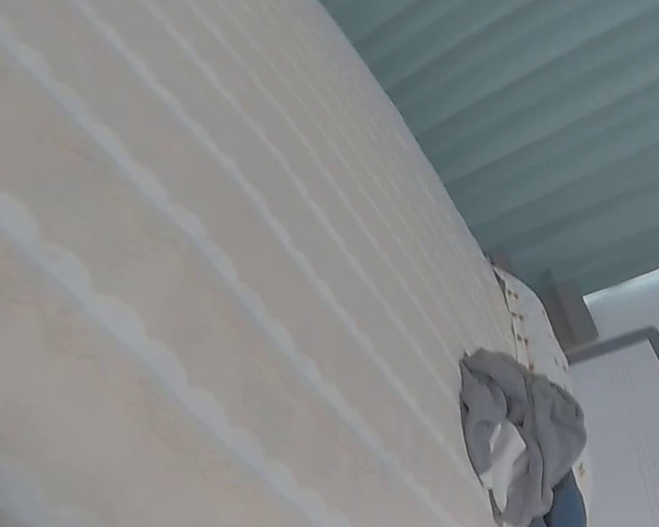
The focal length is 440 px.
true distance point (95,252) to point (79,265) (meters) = 0.011
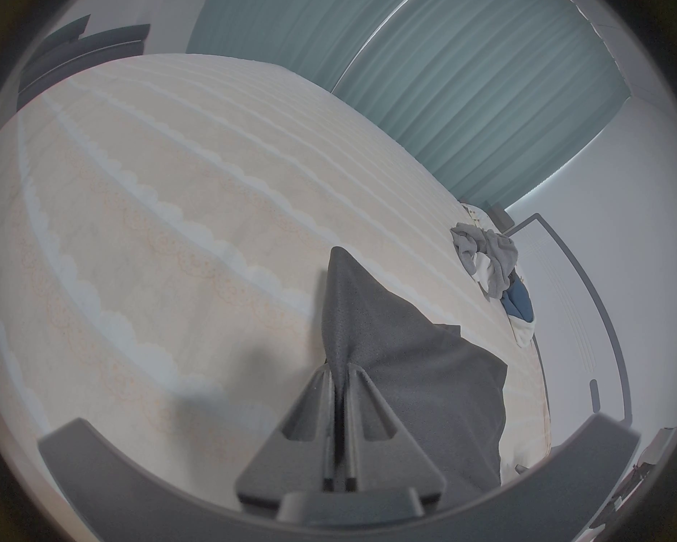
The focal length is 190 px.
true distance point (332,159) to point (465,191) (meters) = 1.613
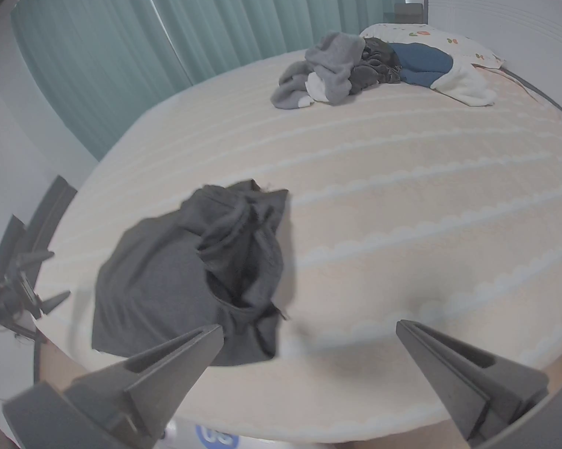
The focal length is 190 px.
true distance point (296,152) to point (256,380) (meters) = 0.278
